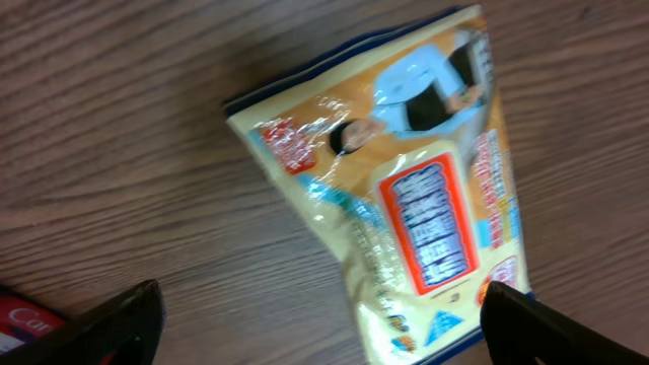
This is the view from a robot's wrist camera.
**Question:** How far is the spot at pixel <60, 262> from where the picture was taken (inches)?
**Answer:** About 7.8 in.

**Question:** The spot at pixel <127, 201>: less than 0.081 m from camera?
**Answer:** No.

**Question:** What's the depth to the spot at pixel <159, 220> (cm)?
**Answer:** About 19.8 cm.

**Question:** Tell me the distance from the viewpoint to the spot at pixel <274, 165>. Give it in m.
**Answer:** About 0.161 m.

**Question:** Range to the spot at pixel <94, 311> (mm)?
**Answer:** About 74 mm.

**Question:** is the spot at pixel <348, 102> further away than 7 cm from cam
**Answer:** Yes.

